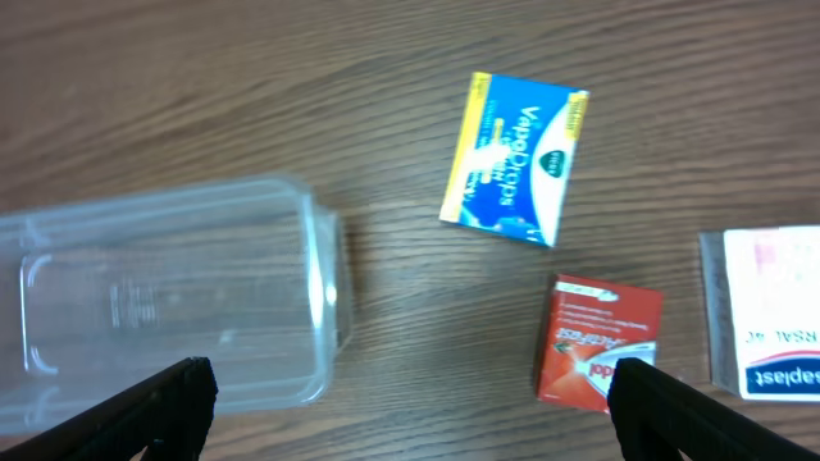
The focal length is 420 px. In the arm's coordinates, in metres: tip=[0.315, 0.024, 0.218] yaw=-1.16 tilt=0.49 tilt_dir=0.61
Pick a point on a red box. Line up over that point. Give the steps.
Red box: at (605, 314)
Where the gripper would land: (437, 290)
Error right in the picture: about 0.113 m
Error up in the picture: about -0.010 m
Picture right, in the arm's axes = (cos(yaw), sin(yaw)) = (cos(-1.16), sin(-1.16)) = (0.399, -0.917)
Picture up, in the arm's axes = (-sin(yaw), cos(yaw)) = (0.917, 0.399)
Move = error right * picture right + error up * picture up = 0.113 * (0.399, -0.917) + (-0.010) * (0.917, 0.399) = (0.036, -0.108) m
Goal = tip + move = (0.315, 0.024) + (0.036, -0.108) = (0.351, -0.084) m
Length of the move = sqrt(0.036^2 + (-0.108)^2) = 0.114 m
Lined up before moving (within 0.02 m)? 0.114 >= 0.02, so no
